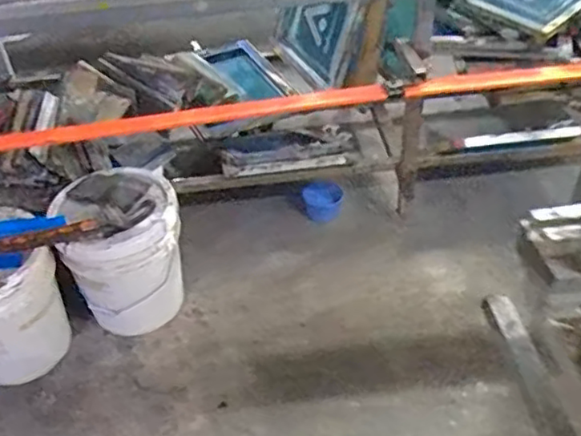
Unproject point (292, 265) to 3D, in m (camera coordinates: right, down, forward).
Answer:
(0.006, 0.135, 1.807)

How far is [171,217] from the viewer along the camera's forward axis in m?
1.541

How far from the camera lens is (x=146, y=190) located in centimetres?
157.3

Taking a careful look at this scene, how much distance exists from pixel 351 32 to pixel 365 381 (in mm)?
1023

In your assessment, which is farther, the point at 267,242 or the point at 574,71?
the point at 267,242

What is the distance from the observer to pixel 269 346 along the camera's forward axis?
5.341 ft

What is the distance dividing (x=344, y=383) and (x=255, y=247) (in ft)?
1.614

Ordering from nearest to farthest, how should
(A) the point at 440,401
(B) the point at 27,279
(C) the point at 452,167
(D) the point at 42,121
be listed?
(B) the point at 27,279 → (A) the point at 440,401 → (D) the point at 42,121 → (C) the point at 452,167

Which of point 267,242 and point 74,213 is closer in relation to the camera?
point 74,213

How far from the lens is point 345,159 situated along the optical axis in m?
1.873

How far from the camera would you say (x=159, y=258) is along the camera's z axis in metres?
1.538

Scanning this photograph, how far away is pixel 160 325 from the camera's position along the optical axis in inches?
66.57

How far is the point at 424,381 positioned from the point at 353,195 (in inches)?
23.61

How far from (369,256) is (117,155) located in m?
0.775

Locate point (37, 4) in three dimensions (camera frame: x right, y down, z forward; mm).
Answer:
(-493, -416, 1217)

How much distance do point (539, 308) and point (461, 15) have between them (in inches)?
53.41

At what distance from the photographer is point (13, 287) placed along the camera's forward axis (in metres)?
1.367

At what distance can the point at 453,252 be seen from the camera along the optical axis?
191.4 cm

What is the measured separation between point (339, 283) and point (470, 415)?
46.7 centimetres

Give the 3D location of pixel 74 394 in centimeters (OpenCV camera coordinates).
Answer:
(-52.0, 42.7, 151.2)

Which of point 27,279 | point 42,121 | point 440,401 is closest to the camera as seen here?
point 27,279

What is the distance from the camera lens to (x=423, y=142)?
2.202 meters

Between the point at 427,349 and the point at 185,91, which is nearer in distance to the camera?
the point at 427,349
